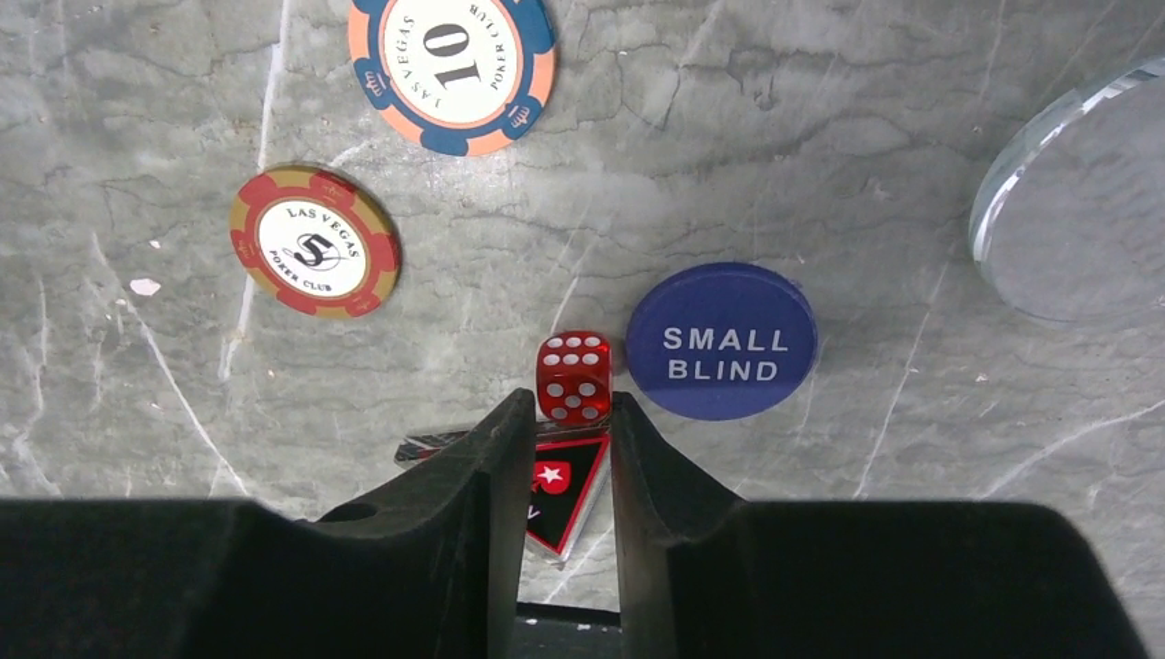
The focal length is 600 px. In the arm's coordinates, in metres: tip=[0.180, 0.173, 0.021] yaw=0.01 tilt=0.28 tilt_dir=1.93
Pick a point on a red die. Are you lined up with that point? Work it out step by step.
Red die: at (572, 378)
Spot straight below the gripper: (570, 401)
Offset right in the image ~ 0.000 m
Offset up in the image ~ 0.007 m
Image right, in the arm's axes = (cos(yaw), sin(yaw)) = (cos(0.01), sin(0.01)) = (1.000, 0.010)
Image up, in the arm's axes = (-sin(yaw), cos(yaw)) = (-0.010, 1.000)
Move = offset right * image right + offset up * image up = 0.000 * (1.000, 0.010) + 0.007 * (-0.010, 1.000) = (0.000, 0.007) m
Target = tip + move = (0.180, 0.173) + (0.000, 0.007) = (0.180, 0.180) m
Length of the move = sqrt(0.000**2 + 0.007**2) = 0.007 m
Lined up (within 0.02 m)? 0.007 < 0.02, so yes
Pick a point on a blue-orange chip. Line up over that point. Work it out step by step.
Blue-orange chip: at (451, 55)
Spot straight below the gripper: (570, 401)
Offset right in the image ~ -0.023 m
Offset up in the image ~ 0.078 m
Image right, in the arm's axes = (cos(yaw), sin(yaw)) = (cos(0.01), sin(0.01)) = (1.000, 0.010)
Image up, in the arm's axes = (-sin(yaw), cos(yaw)) = (-0.010, 1.000)
Move = offset right * image right + offset up * image up = -0.023 * (1.000, 0.010) + 0.078 * (-0.010, 1.000) = (-0.024, 0.078) m
Target = tip + move = (0.180, 0.173) + (-0.024, 0.078) = (0.156, 0.251) m
Length of the move = sqrt((-0.024)**2 + 0.078**2) = 0.082 m
Already lined up (within 0.02 m)? 0.082 >= 0.02, so no
